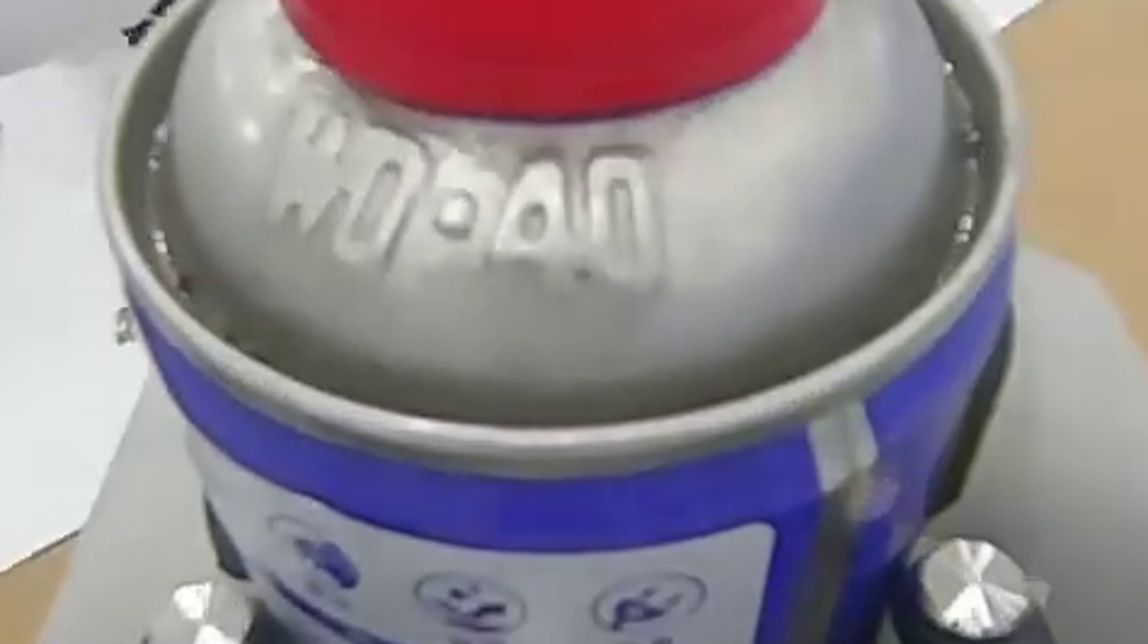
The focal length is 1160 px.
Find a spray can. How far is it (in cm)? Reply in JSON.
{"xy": [570, 211], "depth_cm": 6.5}
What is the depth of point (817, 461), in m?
0.069
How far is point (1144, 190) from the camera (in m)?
0.339
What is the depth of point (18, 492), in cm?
170.4
